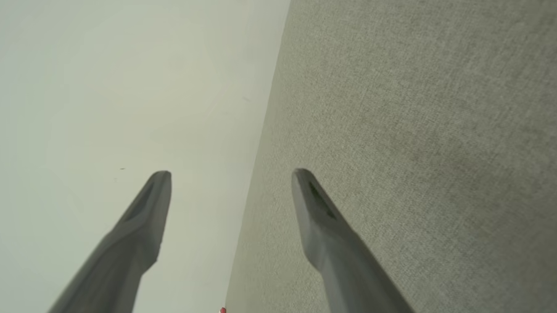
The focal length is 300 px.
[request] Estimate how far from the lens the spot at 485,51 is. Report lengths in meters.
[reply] 0.14 m
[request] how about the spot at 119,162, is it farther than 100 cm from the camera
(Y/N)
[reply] N
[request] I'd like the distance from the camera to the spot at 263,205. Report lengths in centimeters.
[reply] 39 cm
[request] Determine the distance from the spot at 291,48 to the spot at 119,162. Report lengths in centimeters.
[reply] 47 cm
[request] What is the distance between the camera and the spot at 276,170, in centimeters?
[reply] 35 cm
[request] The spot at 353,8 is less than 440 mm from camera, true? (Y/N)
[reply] Y
